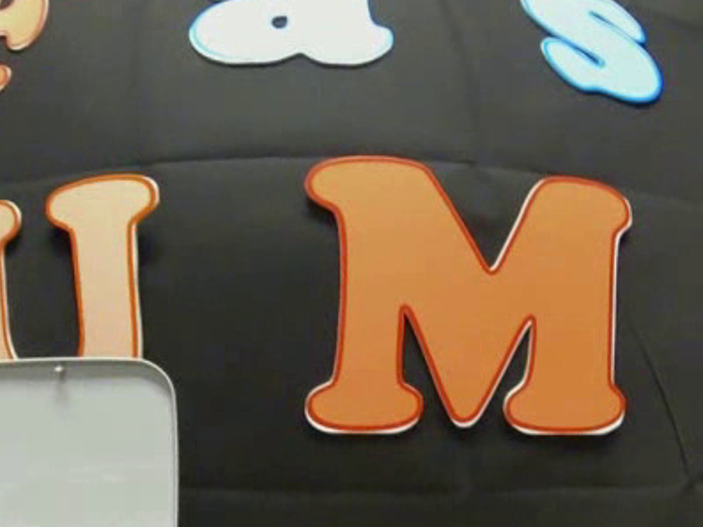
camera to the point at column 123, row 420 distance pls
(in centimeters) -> 47.5 cm
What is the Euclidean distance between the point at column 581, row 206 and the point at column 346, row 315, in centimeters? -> 31.6 cm
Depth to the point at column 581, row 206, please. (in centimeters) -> 62.8 cm
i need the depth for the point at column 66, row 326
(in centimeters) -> 61.8 cm
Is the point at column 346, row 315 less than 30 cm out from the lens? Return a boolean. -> false
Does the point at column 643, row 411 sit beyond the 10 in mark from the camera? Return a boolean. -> true
